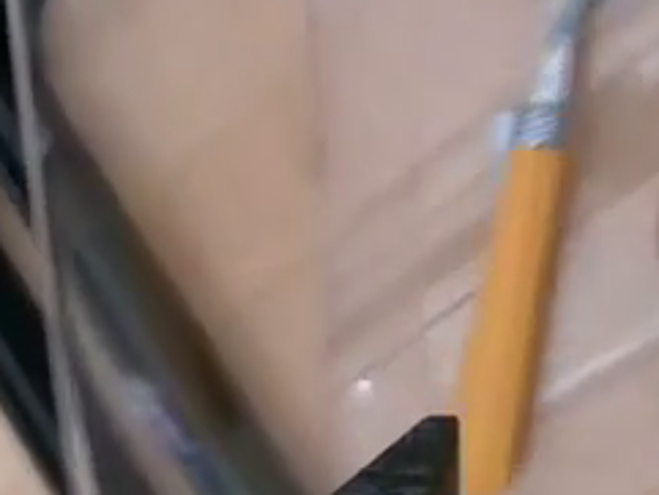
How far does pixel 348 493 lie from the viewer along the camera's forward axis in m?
0.082

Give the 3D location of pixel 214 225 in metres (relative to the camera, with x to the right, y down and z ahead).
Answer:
(-0.032, -0.006, 0.268)

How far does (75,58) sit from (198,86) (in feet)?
0.158

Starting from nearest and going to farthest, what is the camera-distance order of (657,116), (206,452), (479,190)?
(657,116) < (479,190) < (206,452)

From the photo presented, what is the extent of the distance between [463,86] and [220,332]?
0.109 metres

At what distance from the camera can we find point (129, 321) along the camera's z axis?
27.4 centimetres

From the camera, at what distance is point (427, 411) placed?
238 millimetres

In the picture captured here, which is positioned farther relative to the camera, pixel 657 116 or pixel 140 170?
pixel 140 170

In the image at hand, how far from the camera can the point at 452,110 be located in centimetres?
21.6

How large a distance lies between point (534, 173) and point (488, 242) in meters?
0.022

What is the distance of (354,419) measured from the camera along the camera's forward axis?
25.2 cm

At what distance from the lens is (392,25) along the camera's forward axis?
0.729ft

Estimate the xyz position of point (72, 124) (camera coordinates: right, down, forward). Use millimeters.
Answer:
(-77, -37, 291)

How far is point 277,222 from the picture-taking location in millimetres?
254

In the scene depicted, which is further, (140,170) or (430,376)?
(140,170)

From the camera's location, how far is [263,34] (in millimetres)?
246

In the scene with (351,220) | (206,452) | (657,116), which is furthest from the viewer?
(206,452)

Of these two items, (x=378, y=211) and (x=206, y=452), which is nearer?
(x=378, y=211)

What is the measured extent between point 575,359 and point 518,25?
0.262ft

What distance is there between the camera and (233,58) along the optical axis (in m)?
0.253

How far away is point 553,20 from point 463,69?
25 millimetres

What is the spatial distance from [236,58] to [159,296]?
0.077 m

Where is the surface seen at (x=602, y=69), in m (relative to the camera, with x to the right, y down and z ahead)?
(0.061, -0.040, 0.195)
